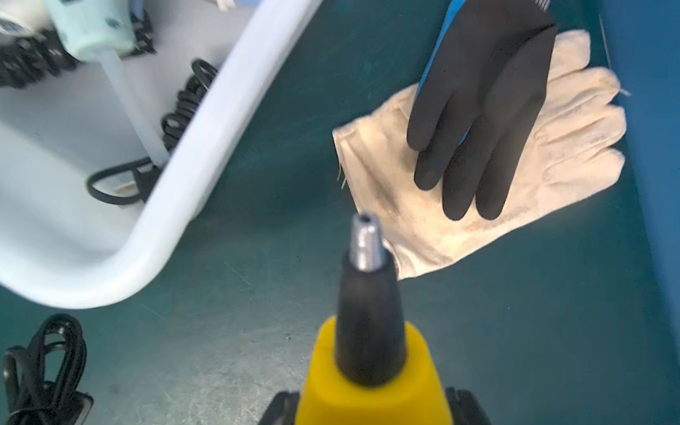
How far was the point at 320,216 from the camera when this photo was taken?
0.303 metres

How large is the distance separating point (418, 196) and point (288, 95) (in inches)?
5.32

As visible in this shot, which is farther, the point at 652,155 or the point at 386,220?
the point at 652,155

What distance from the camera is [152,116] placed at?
0.296 m

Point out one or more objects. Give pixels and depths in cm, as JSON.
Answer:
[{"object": "cream glove", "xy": [566, 146], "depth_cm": 30.8}, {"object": "storage box", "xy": [232, 91], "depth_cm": 18.4}]

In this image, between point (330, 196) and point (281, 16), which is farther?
point (330, 196)

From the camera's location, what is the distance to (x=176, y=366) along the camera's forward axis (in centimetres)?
29.1

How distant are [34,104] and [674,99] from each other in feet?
1.723

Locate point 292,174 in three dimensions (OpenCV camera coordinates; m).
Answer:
(-0.039, -0.030, 0.304)

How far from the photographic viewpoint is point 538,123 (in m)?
0.308

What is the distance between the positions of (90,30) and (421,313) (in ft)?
0.979

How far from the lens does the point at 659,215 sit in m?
0.314

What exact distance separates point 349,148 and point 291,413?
234 millimetres

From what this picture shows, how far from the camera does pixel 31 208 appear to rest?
0.200 meters

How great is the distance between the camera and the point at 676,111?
0.981ft

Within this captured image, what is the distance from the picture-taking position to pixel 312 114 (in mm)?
308

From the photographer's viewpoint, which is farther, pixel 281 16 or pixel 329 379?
pixel 281 16

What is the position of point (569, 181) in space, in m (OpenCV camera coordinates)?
(0.202, -0.025, 0.307)
